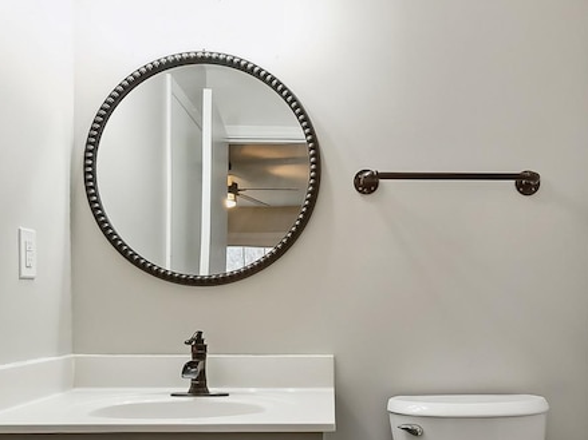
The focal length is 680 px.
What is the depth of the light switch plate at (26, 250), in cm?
167.8
